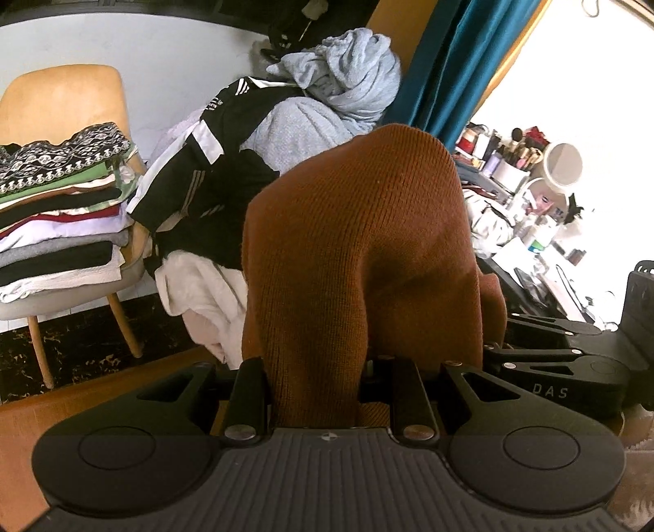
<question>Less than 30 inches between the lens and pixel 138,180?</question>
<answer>Yes</answer>
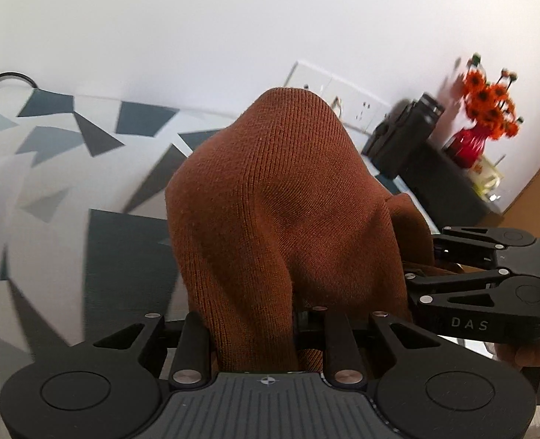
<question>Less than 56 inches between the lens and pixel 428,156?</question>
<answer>Yes</answer>
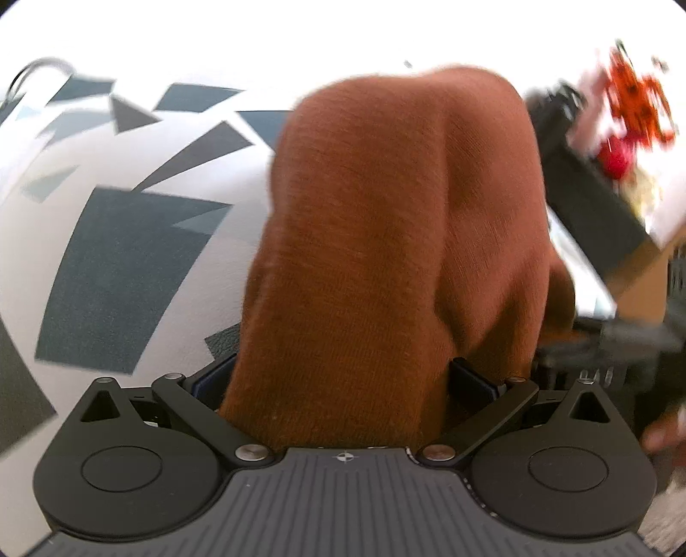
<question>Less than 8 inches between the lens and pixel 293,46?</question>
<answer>No</answer>
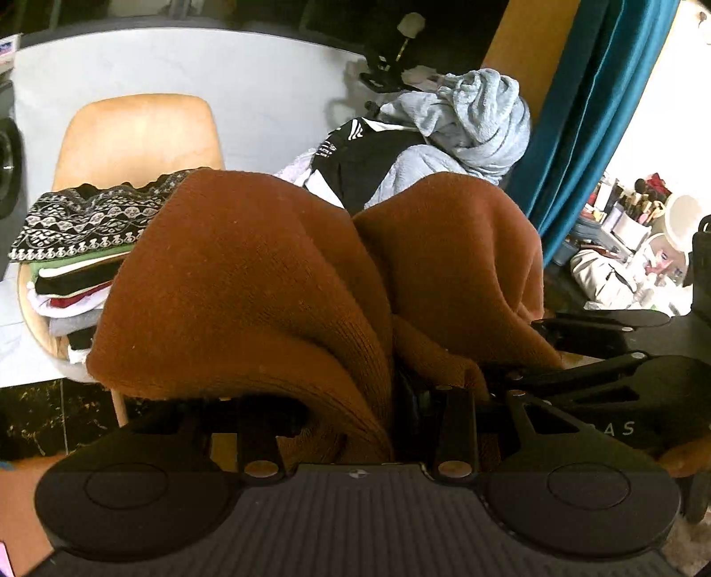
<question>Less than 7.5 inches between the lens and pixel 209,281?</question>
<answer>Yes</answer>
